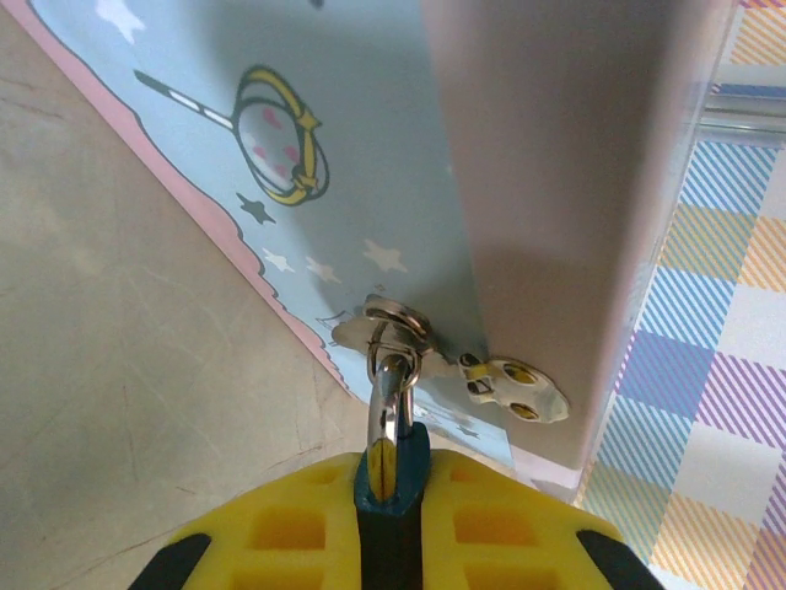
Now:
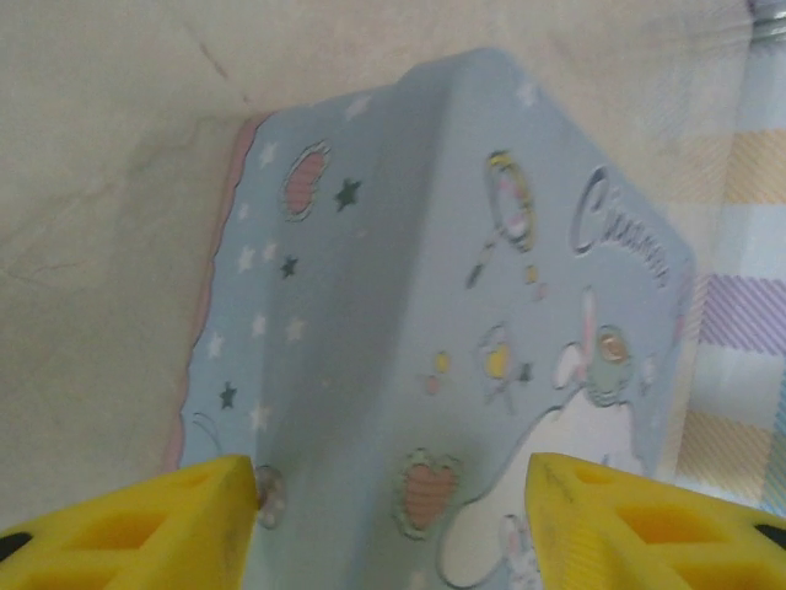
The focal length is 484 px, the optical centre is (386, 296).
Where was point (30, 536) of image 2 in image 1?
on the gripper
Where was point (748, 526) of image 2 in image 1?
on the gripper
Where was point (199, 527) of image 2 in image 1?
on the gripper
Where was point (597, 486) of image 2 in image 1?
on the gripper
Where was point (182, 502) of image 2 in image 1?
on the gripper
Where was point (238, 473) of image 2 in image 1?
on the gripper
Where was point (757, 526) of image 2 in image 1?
on the gripper
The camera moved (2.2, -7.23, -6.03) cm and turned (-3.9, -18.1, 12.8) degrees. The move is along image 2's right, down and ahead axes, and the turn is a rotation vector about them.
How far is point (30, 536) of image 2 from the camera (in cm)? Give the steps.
Match in image 1: it moves with the camera, so can't triangulate
Depth by eye ≈ 6.2 cm
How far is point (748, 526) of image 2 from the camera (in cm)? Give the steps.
Match in image 1: it moves with the camera, so can't triangulate
Depth by eye ≈ 6.3 cm
